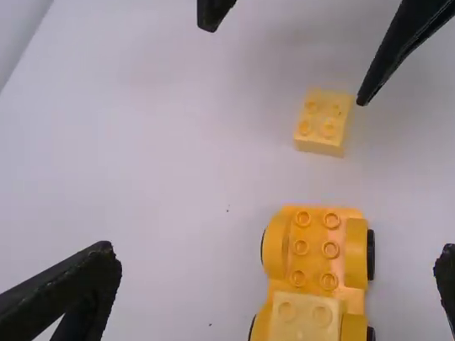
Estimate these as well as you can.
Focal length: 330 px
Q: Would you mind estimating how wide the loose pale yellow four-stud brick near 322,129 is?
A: 32 mm
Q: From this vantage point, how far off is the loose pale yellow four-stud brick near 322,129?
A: 210 mm
